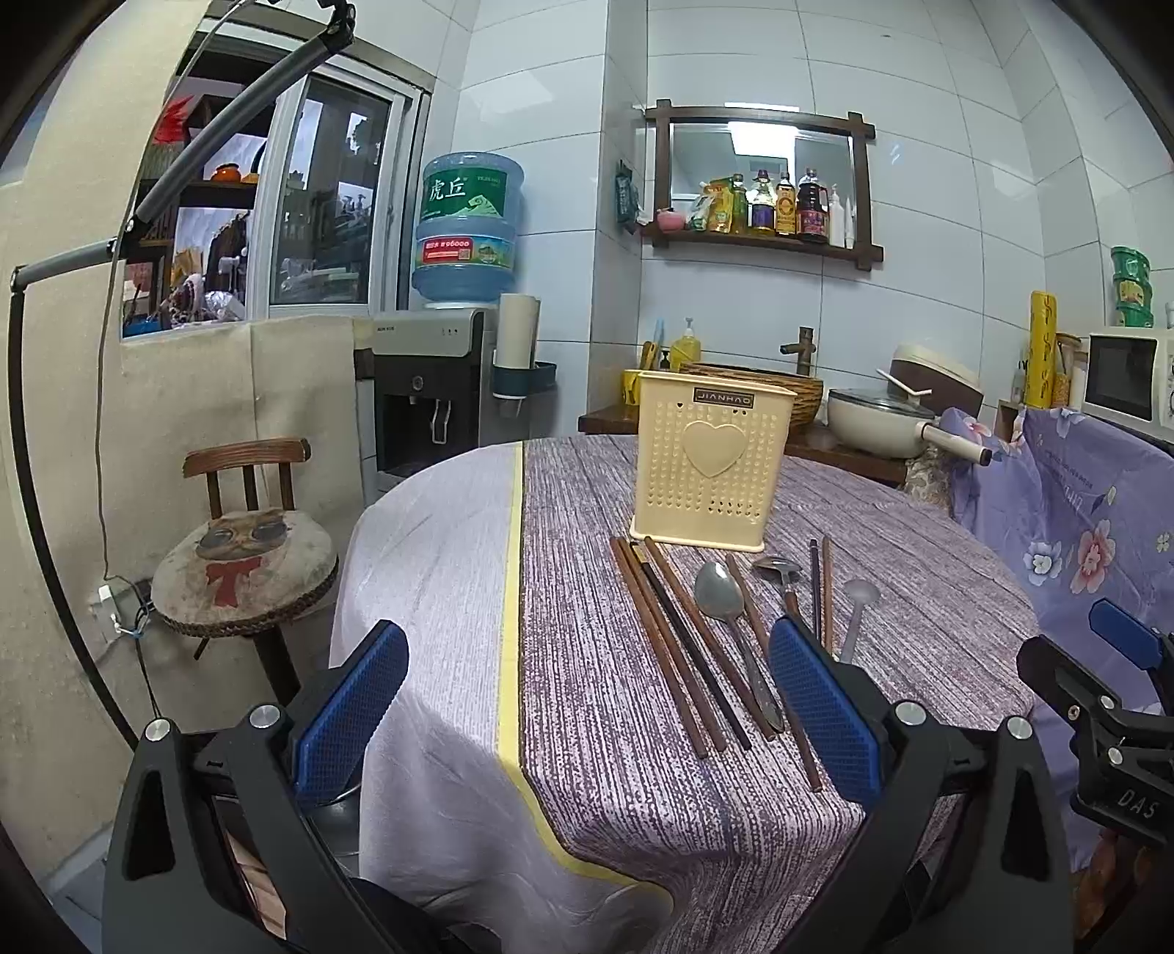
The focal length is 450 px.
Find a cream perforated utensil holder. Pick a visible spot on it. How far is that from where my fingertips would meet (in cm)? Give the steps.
Where the fingertips would meet: pixel (587, 609), depth ≈ 13.1 cm
Cream perforated utensil holder: pixel (711, 435), depth ≈ 38.2 cm
Ahead = object depth - fingertip depth = 38.2 - 13.1 = 25.1 cm
Right of the fingertips ≈ 10.8 cm
Down from the fingertips ≈ -8.5 cm
Distance = √(ahead² + right² + down²) = √(25.1² + 10.8² + (-8.5)²) = 28.6 cm
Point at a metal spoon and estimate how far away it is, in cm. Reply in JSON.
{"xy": [715, 591], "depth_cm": 31.2}
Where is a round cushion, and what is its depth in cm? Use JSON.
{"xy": [246, 571], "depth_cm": 47.8}
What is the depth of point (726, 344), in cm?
133.1
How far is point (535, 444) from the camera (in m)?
0.758
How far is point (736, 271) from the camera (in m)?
1.248
